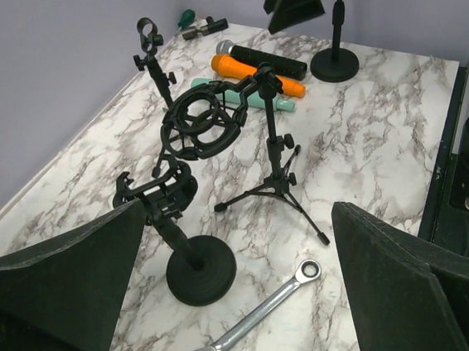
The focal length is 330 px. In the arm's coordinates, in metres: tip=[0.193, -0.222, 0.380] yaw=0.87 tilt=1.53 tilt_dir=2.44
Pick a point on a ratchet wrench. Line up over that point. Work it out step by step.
Ratchet wrench: at (310, 270)
Going straight down, the gripper lands at: (288, 348)
Offset right in the picture ≈ 0.040 m
Offset up in the picture ≈ 0.104 m
Picture right, in the arm's axes = (cos(yaw), sin(yaw)) = (cos(0.87), sin(0.87)) = (0.645, 0.764)
Picture up, in the arm's axes = (-sin(yaw), cos(yaw)) = (-0.764, 0.645)
Move = offset right × picture right + offset up × picture up = 0.040 × (0.645, 0.764) + 0.104 × (-0.764, 0.645) = (-0.054, 0.098) m
Target = tip + move = (0.193, -0.222) + (-0.054, 0.098) = (0.139, -0.124) m
Distance to move = √((-0.054)² + 0.098²) = 0.112 m
Lined up before moving (within 0.02 m)? 0.112 ≥ 0.02, so no
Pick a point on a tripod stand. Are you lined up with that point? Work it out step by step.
Tripod stand: at (280, 180)
Going straight down, the gripper lands at: (288, 348)
Offset right in the picture ≈ 0.007 m, ignoring height (the point only appears left of the landing spot because of the viewpoint)
Offset up in the picture ≈ 0.222 m
Picture right, in the arm's axes = (cos(yaw), sin(yaw)) = (cos(0.87), sin(0.87)) = (0.645, 0.764)
Picture up, in the arm's axes = (-sin(yaw), cos(yaw)) = (-0.764, 0.645)
Move = offset right × picture right + offset up × picture up = 0.007 × (0.645, 0.764) + 0.222 × (-0.764, 0.645) = (-0.165, 0.149) m
Target = tip + move = (0.193, -0.222) + (-0.165, 0.149) = (0.028, -0.073) m
Distance to move = √((-0.165)² + 0.149²) = 0.222 m
Lined up (within 0.02 m)? 0.222 ≥ 0.02, so no
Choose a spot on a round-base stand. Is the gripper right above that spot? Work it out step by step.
Round-base stand: at (197, 288)
Going straight down, the gripper lands at: (288, 348)
Offset right in the picture ≈ -0.129 m
Offset up in the picture ≈ 0.081 m
Picture right, in the arm's axes = (cos(yaw), sin(yaw)) = (cos(0.87), sin(0.87)) = (0.645, 0.764)
Picture up, in the arm's axes = (-sin(yaw), cos(yaw)) = (-0.764, 0.645)
Move = offset right × picture right + offset up × picture up = -0.129 × (0.645, 0.764) + 0.081 × (-0.764, 0.645) = (-0.145, -0.046) m
Target = tip + move = (0.193, -0.222) + (-0.145, -0.046) = (0.048, -0.268) m
Distance to move = √((-0.145)² + (-0.046)²) = 0.152 m
Lined up (within 0.02 m)? 0.152 ≥ 0.02, so no
